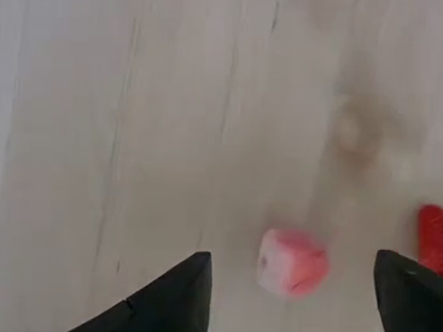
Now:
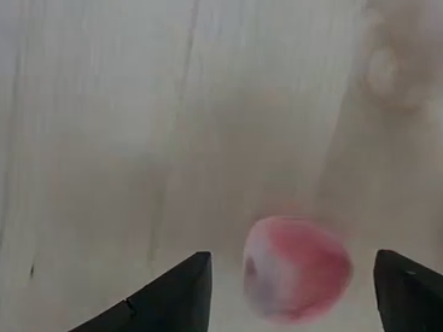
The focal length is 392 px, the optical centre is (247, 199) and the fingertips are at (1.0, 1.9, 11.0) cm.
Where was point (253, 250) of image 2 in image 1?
[265, 251]
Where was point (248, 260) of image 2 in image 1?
[262, 258]
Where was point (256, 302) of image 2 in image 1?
[266, 284]
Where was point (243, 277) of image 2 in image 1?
[259, 268]
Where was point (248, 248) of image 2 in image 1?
[262, 249]
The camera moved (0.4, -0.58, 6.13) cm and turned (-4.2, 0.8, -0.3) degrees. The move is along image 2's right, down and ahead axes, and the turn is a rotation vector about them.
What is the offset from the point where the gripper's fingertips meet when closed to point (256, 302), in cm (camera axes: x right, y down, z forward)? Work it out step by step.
In image 1: (266, 284)
Lens distortion: small
With the camera's turn undone = (266, 284) rotated by (4.2, -0.8, 0.3) degrees = (260, 254)
Shift in y = 254 - 302 = -48 px
Pixels from centre = 254 - 199 = 55 px
Depth = (focal length * move down - pixels from centre * move ahead) / shift = (392 * (-0.58) - 55 * 6.13) / (-48) = (-227.36 - 337.15) / (-48) = -564.51 / (-48) = 11.8 cm
Right of the camera = (x - centre x) * depth / focal length = (256 - 247) * 11.8 / 392 = 0.3 cm
Down from the camera = (y - centre y) * depth / focal length = (302 - 199) * 11.8 / 392 = 3.1 cm
From the fingertips = (right, down, depth) - fingertips = (0.3, 3.1, 11.8) - (1.0, 1.9, 11.0) = (-0.7, 1.2, 0.8) cm
Between the fingers? maybe
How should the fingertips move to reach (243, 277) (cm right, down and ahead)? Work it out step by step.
In image 1: (259, 268)
Lens distortion: small
With the camera's turn undone = (259, 268) rotated by (4.2, -0.8, 0.3) degrees = (253, 239)
Shift in y = 239 - 277 = -38 px
Pixels from centre = 239 - 199 = 40 px
Depth = (focal length * move down - pixels from centre * move ahead) / shift = (392 * (-0.58) - 40 * 6.13) / (-38) = (-227.36 - 245.2) / (-38) = -472.56 / (-38) = 12.4 cm
Right of the camera = (x - centre x) * depth / focal length = (243 - 247) * 12.4 / 392 = -0.1 cm
Down from the camera = (y - centre y) * depth / focal length = (277 - 199) * 12.4 / 392 = 2.5 cm
From the fingertips = (right, down, depth) - fingertips = (-0.1, 2.5, 12.4) - (1.0, 1.9, 11.0) = (-1.1, 0.6, 1.4) cm
Between the fingers? maybe
